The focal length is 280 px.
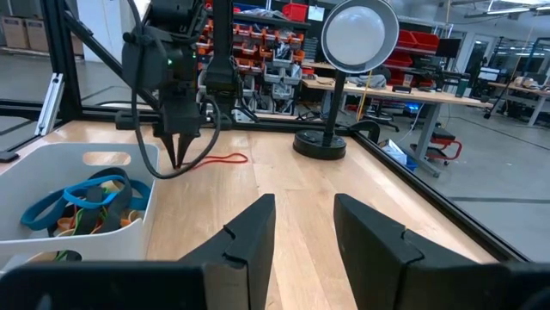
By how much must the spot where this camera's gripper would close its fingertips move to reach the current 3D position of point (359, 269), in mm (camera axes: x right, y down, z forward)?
(14, 15, -28)

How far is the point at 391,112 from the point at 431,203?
133.67 inches

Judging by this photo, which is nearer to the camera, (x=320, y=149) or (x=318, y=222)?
(x=318, y=222)

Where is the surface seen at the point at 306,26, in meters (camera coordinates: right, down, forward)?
(0.223, -0.963, 2.070)

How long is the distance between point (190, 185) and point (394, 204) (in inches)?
13.38

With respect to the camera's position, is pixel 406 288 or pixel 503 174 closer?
pixel 406 288

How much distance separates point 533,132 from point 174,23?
6.342 meters

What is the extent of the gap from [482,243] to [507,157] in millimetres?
3938

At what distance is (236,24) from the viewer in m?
2.129

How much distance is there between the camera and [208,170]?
510mm

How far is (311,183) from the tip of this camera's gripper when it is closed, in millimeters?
402

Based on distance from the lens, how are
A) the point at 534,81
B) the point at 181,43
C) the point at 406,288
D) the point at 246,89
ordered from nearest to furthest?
1. the point at 406,288
2. the point at 181,43
3. the point at 246,89
4. the point at 534,81

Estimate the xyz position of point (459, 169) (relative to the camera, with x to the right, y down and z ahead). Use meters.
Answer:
(1.865, 0.132, 2.832)

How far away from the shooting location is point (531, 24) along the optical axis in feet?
14.035

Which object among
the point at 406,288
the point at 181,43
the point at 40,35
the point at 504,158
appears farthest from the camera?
the point at 40,35

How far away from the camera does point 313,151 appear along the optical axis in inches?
24.25

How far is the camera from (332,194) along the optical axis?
0.477 m

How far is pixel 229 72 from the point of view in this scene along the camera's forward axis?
66.0cm

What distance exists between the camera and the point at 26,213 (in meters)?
0.297

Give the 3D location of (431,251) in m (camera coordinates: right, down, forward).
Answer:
(0.035, 0.021, 0.063)

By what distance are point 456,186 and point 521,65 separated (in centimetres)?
349.4

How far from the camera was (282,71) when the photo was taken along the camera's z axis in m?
2.237

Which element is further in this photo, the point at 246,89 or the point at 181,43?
the point at 246,89

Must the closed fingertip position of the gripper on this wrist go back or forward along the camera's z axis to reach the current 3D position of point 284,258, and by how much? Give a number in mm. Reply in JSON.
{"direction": "forward", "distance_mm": 215}

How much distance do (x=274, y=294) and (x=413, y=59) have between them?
14.088ft

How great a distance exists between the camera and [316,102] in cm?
299.7

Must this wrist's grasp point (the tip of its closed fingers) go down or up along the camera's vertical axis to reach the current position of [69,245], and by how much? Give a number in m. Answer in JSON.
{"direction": "down", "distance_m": 0.048}
